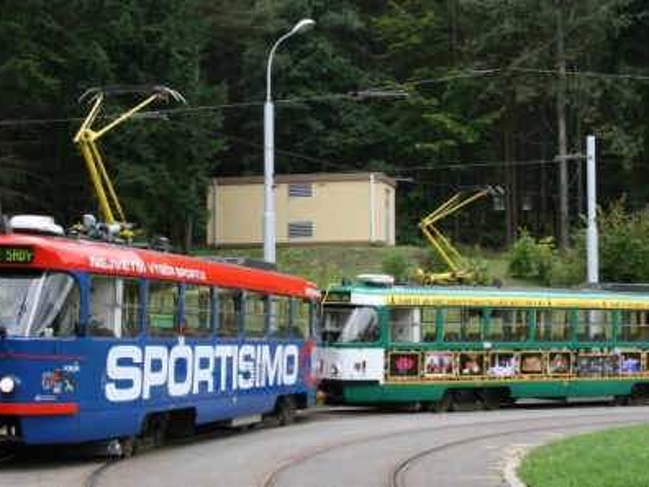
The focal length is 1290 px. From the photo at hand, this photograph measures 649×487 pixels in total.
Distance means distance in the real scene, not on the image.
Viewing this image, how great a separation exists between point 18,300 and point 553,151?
56.0 m

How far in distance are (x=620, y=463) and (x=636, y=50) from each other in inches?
2030

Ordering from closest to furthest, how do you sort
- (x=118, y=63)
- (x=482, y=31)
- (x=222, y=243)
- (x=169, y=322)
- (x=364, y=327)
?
(x=169, y=322), (x=364, y=327), (x=118, y=63), (x=222, y=243), (x=482, y=31)

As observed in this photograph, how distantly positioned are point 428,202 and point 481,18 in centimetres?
1015

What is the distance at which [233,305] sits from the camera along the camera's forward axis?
21.1 metres

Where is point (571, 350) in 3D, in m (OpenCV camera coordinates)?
(5.88, 2.54, 31.05)

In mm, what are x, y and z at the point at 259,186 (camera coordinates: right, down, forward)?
(-2682, -2376, 53438)

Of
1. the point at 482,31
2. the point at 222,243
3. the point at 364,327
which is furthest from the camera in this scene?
the point at 482,31

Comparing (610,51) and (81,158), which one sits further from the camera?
(610,51)

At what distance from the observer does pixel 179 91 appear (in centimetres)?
4675

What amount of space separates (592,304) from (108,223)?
595 inches

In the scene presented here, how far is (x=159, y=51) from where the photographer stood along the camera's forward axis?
149 feet

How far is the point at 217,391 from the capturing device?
806 inches

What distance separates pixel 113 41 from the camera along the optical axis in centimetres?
4476

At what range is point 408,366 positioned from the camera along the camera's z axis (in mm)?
28084

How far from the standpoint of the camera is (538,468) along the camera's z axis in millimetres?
15815

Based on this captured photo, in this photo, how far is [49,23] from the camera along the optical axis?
4381 centimetres

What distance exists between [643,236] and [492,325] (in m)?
18.0

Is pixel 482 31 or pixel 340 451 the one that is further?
pixel 482 31

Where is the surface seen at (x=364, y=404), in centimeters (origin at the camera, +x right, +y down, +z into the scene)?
(88, 353, 2847)

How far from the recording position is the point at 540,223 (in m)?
73.3

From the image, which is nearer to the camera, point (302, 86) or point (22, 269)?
point (22, 269)

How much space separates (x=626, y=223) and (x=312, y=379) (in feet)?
78.7
